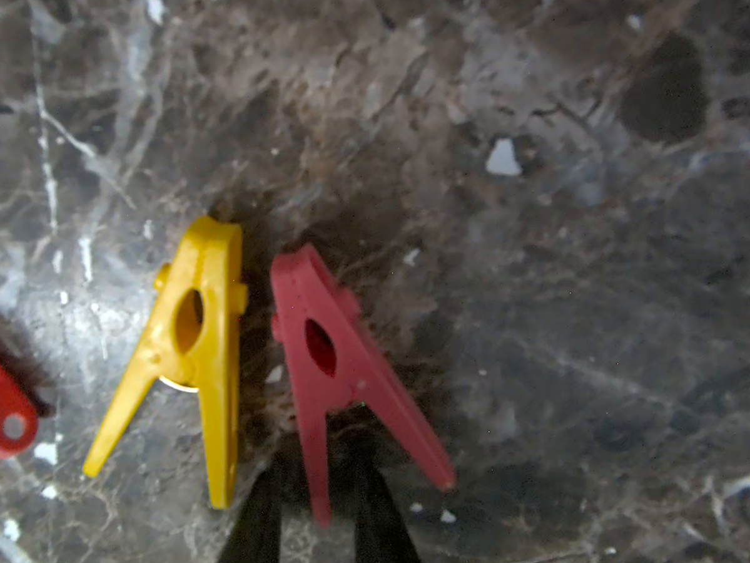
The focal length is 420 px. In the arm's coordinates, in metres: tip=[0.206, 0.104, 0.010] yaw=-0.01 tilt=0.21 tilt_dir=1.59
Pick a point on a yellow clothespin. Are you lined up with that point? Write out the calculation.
Yellow clothespin: pixel (184, 352)
Spot straight below the gripper: (316, 485)
Offset right in the image ≈ -0.024 m
Offset up in the image ≈ 0.036 m
Image right, in the arm's axes = (cos(yaw), sin(yaw)) = (cos(-0.01), sin(-0.01)) = (1.000, -0.010)
Image up, in the arm's axes = (-sin(yaw), cos(yaw)) = (0.010, 1.000)
Move = offset right × image right + offset up × image up = -0.024 × (1.000, -0.010) + 0.036 × (0.010, 1.000) = (-0.024, 0.036) m
Goal = tip + move = (0.206, 0.104) + (-0.024, 0.036) = (0.182, 0.140) m
Length of the move = √((-0.024)² + 0.036²) = 0.043 m
Lined up (within 0.02 m)? 0.043 ≥ 0.02, so no
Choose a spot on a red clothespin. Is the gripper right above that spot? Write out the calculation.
Red clothespin: pixel (339, 366)
Spot straight below the gripper: (316, 485)
Offset right in the image ≈ 0.004 m
Offset up in the image ≈ 0.034 m
Image right, in the arm's axes = (cos(yaw), sin(yaw)) = (cos(-0.01), sin(-0.01)) = (1.000, -0.010)
Image up, in the arm's axes = (-sin(yaw), cos(yaw)) = (0.010, 1.000)
Move = offset right × image right + offset up × image up = 0.004 × (1.000, -0.010) + 0.034 × (0.010, 1.000) = (0.004, 0.034) m
Goal = tip + move = (0.206, 0.104) + (0.004, 0.034) = (0.210, 0.138) m
Length of the move = √(0.004² + 0.034²) = 0.034 m
Lined up (within 0.02 m)? 0.034 ≥ 0.02, so no
